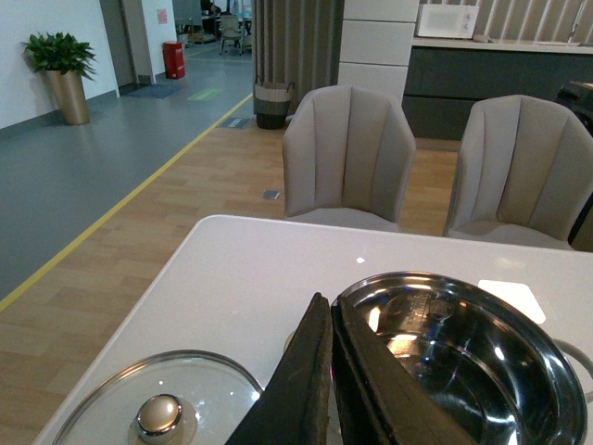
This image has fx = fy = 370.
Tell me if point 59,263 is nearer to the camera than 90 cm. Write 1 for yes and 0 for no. 0
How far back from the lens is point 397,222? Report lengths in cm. 146.6 cm
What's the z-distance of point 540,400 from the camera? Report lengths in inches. 14.1 in
